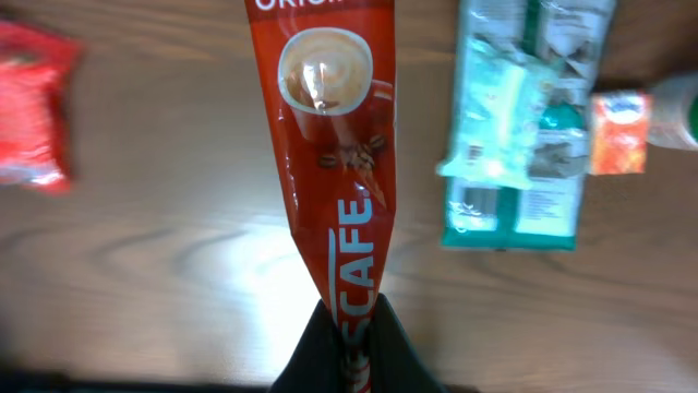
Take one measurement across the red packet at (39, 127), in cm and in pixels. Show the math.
Actual size ~ 15.7 cm
Endpoints: (39, 32), (39, 188)
Size in pixels = 188 - 32 = 156 px
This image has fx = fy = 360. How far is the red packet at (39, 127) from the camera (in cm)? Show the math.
Distance = focal length * actual size / size in pixels = 360 * 15.7 / 156 = 36.2 cm
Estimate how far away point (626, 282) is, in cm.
39.3
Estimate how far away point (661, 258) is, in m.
0.386
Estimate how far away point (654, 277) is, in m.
0.391
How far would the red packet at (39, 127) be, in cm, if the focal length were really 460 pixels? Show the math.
Distance = focal length * actual size / size in pixels = 460 * 15.7 / 156 = 46.3 cm
